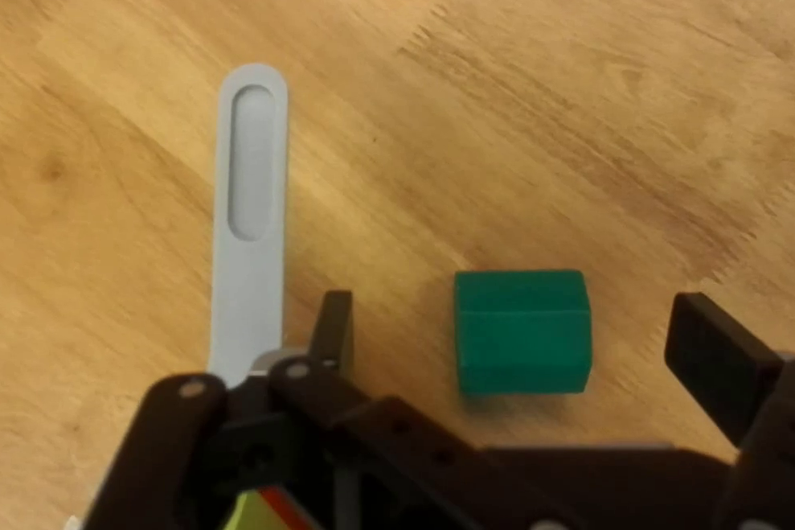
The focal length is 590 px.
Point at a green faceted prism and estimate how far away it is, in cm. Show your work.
Location: (524, 334)
Endpoints: (454, 334), (590, 330)
Span in pixels = √((590 − 454)² + (334 − 330)²) = 136 px
True span ≈ 3.8 cm
Distance from the camera = focal length × true span / span in pixels = 590 × 3.8 / 136 = 16.5 cm
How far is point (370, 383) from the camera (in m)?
0.21
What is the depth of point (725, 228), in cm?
20.0
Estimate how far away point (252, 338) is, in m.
0.15
